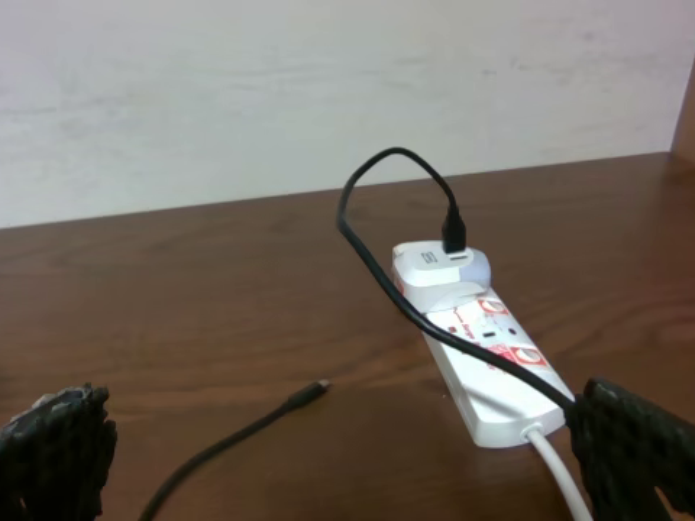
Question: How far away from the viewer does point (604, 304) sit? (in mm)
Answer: 375 millimeters or so.

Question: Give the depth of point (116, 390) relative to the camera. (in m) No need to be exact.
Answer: 0.33 meters or so.

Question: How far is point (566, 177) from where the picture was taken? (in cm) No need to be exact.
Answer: About 59 centimeters from the camera.

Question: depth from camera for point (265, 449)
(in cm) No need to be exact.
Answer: Close to 28 centimeters.

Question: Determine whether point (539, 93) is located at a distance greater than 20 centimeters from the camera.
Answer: Yes.

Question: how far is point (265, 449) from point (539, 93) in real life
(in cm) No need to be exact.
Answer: Roughly 53 centimeters.

